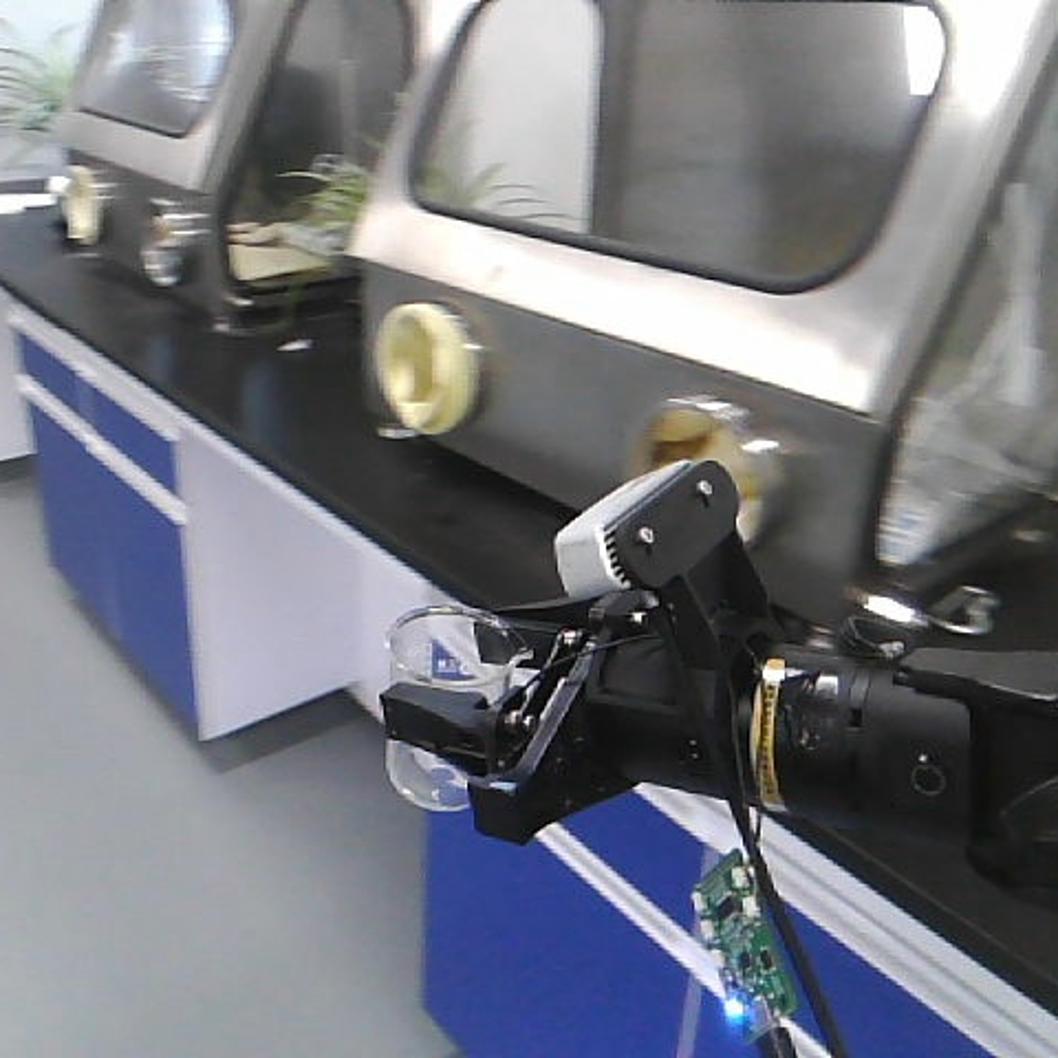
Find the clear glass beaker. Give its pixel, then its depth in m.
(492, 646), 0.483 m
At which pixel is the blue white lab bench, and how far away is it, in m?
(245, 497), 1.818 m
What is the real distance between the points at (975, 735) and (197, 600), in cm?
160.0
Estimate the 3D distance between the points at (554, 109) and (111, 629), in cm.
124.9
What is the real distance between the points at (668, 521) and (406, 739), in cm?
14.6
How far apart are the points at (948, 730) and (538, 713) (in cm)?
13.0
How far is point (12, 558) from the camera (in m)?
2.798
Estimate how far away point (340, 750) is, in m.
2.034
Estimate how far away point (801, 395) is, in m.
0.894
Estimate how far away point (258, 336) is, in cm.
186.2
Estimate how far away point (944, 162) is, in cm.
83.6
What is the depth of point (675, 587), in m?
0.358
